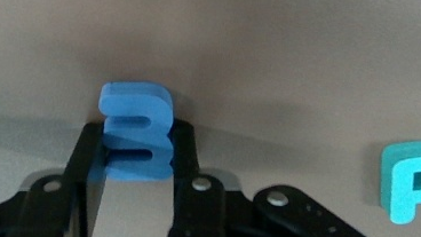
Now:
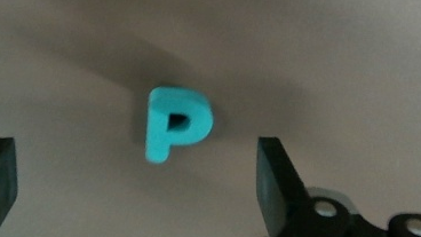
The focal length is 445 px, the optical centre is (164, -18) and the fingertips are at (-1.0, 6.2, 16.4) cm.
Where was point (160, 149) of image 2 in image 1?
[406, 209]
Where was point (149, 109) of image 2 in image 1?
[388, 170]
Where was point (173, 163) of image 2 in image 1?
out of view
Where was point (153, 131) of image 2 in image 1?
[397, 192]
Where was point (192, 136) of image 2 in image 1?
out of view
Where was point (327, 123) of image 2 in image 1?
out of view
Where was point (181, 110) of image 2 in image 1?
out of view
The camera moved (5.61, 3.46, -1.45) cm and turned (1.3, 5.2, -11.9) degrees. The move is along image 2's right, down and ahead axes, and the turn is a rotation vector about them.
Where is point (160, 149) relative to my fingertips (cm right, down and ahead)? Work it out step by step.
Match in image 1: (406, 209)
Lens distortion: small
With the camera's turn undone = (406, 209) rotated by (-1.3, -5.2, 11.9) degrees = (308, 253)
Shift in x = 308 - 160 = 148 px
Pixels from centre = 308 - 164 = 144 px
Depth = (focal length * move right - pixels from centre * move ahead) / shift = (445 * 5.61 - 144 * (-1.45)) / 148 = (2496.45 - (-208.8)) / 148 = 2705.25 / 148 = 18.3 cm
Right of the camera = (x - centre x) * depth / focal length = (160 - 164) * 18.3 / 445 = -0.2 cm
Down from the camera = (y - centre y) * depth / focal length = (149 - (-18)) * 18.3 / 445 = 6.9 cm
From the fingertips = (right, down, depth) - fingertips = (-0.2, 6.9, 18.3) - (-1.0, 6.2, 16.4) = (0.8, 0.7, 1.9) cm
If I closed now, would that point be between the fingertips? no
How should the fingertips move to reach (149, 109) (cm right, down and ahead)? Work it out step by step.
Match in image 1: (388, 170)
Lens distortion: small
With the camera's turn undone = (388, 170) rotated by (-1.3, -5.2, 11.9) degrees = (299, 212)
Shift in x = 299 - 149 = 150 px
Pixels from centre = 299 - 164 = 135 px
Depth = (focal length * move right - pixels from centre * move ahead) / shift = (445 * 5.61 - 135 * (-1.45)) / 150 = (2496.45 - (-195.75)) / 150 = 2692.2 / 150 = 17.9 cm
Right of the camera = (x - centre x) * depth / focal length = (149 - 164) * 17.9 / 445 = -0.6 cm
Down from the camera = (y - centre y) * depth / focal length = (109 - (-18)) * 17.9 / 445 = 5.1 cm
From the fingertips = (right, down, depth) - fingertips = (-0.6, 5.1, 17.9) - (-1.0, 6.2, 16.4) = (0.4, -1.1, 1.5) cm
If I closed now, would that point be between the fingertips? no
